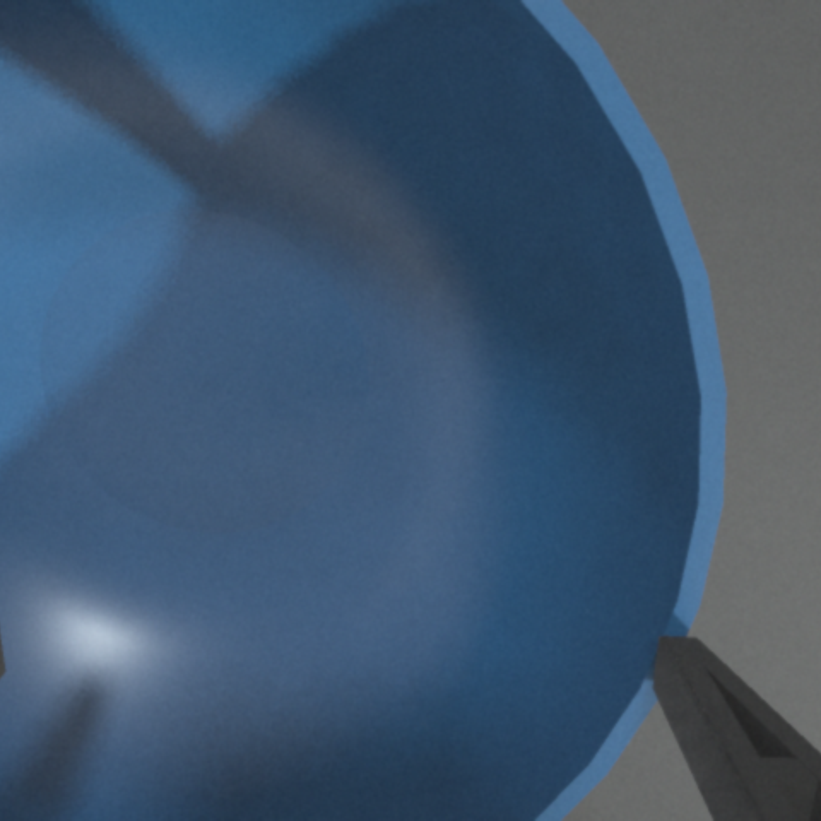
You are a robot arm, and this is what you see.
the bowl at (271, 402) distance from lens (cm): 16.1
Gripper-view vertical move to the spot at (183, 722): down
lateral correction for the bowl (cm): 1.7 to the left
the spot at (578, 712) from fingertips, gripper axes (cm): 3.7 to the right, 1.6 down and 0.9 forward
tool tip to the spot at (183, 722) along axis (cm): 4.1
the spot at (183, 722) left or right of hand: left
fingertip advance needed to reach the spot at (743, 377) (cm): 6.0
the spot at (743, 377) horizontal side vs hand: right
